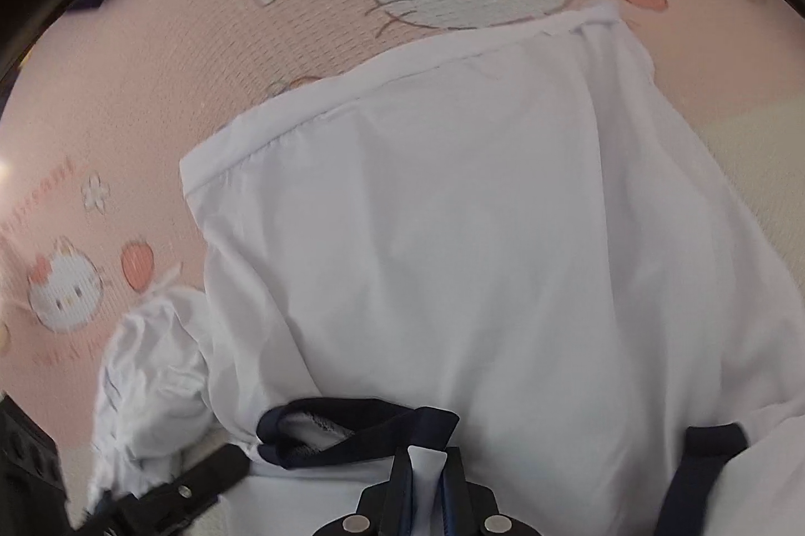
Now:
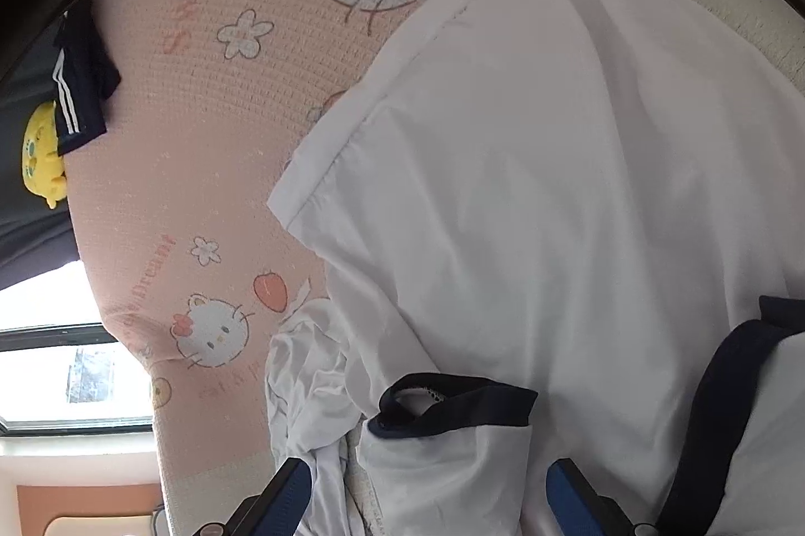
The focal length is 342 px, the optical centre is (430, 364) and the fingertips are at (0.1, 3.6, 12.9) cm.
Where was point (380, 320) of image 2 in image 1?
[263, 327]
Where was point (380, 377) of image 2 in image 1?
[259, 391]
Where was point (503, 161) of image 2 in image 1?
[466, 203]
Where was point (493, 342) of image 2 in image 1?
[399, 377]
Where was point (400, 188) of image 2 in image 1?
[332, 194]
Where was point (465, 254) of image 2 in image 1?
[391, 282]
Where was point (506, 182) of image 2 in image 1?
[462, 223]
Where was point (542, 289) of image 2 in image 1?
[474, 336]
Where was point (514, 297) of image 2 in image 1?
[439, 337]
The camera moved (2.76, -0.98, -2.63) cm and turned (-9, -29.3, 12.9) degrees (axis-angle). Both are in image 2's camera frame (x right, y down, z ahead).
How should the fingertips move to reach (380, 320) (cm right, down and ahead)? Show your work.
Match in image 1: (263, 327)
Lens distortion: too large to triangulate
Depth by eye ~ 19.4 cm
Right of the camera = (x - centre x) * depth / focal length = (380 - 430) * 19.4 / 342 = -2.8 cm
Down from the camera = (y - centre y) * depth / focal length = (320 - 364) * 19.4 / 342 = -2.5 cm
Offset = (right, down, depth) - fingertips = (-2.8, -2.5, 19.4) - (0.1, 3.6, 12.9) = (-2.9, -6.1, 6.5) cm
Between the fingers? no
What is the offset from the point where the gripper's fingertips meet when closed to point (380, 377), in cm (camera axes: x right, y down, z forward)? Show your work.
Match in image 1: (259, 391)
Lens distortion: too large to triangulate
Depth by eye ~ 17.4 cm
Right of the camera = (x - centre x) * depth / focal length = (380 - 430) * 17.4 / 342 = -2.5 cm
Down from the camera = (y - centre y) * depth / focal length = (377 - 364) * 17.4 / 342 = 0.7 cm
Offset = (right, down, depth) - fingertips = (-2.5, 0.7, 17.4) - (0.1, 3.6, 12.9) = (-2.6, -2.9, 4.5) cm
Between the fingers? no
